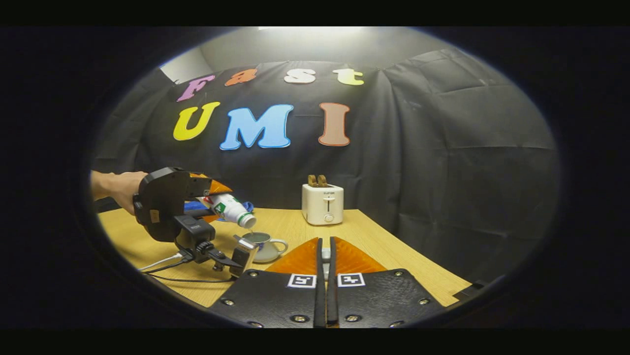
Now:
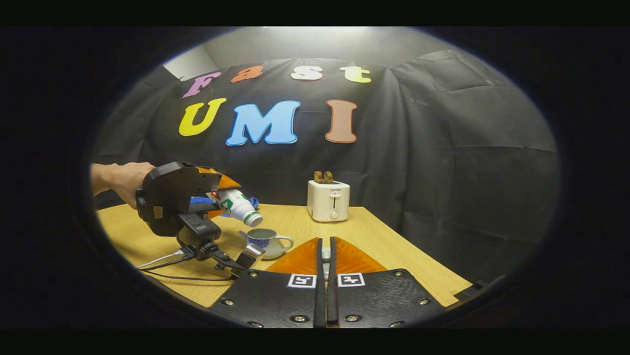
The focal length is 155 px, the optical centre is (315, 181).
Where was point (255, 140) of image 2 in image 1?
[248, 144]
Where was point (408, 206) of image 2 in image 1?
[403, 208]
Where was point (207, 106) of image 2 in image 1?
[201, 110]
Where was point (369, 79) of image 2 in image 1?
[362, 81]
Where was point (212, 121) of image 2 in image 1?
[206, 125]
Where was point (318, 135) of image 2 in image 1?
[311, 139]
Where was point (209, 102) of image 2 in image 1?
[203, 106]
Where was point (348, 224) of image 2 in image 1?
[343, 226]
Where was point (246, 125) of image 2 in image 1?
[240, 130]
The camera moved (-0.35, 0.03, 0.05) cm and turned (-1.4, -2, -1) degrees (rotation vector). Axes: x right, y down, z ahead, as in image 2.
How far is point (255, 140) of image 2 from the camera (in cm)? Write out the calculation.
Same point in image 1: (248, 144)
Lens distortion: too large to triangulate
Estimated depth ~ 67.6 cm
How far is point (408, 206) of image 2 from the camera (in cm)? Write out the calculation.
Same point in image 1: (403, 208)
Lens distortion: too large to triangulate
Estimated depth ~ 55.5 cm
